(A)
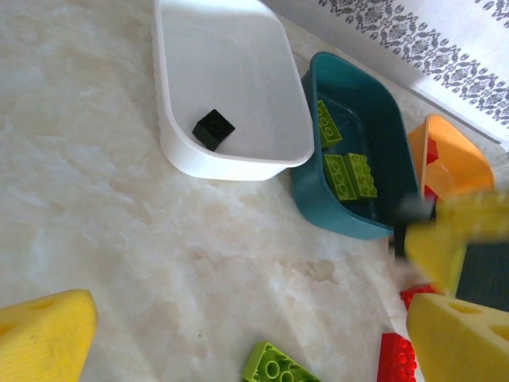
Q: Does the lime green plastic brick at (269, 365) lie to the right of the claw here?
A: yes
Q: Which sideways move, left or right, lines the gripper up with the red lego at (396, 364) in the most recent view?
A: right
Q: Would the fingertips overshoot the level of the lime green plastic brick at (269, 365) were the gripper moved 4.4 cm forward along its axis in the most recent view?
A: no
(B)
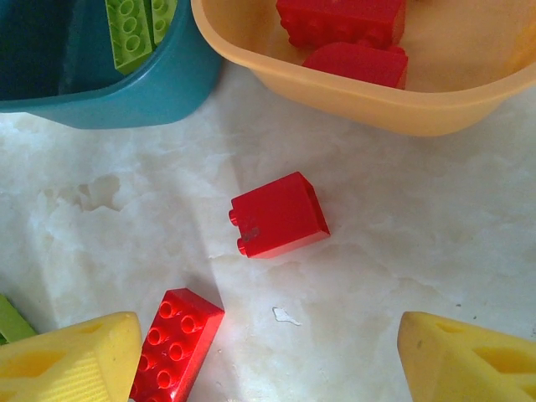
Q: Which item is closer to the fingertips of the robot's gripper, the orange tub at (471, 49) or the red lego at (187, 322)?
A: the red lego
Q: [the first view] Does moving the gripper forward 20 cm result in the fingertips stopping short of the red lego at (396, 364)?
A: no
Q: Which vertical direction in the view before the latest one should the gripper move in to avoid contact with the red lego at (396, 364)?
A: up
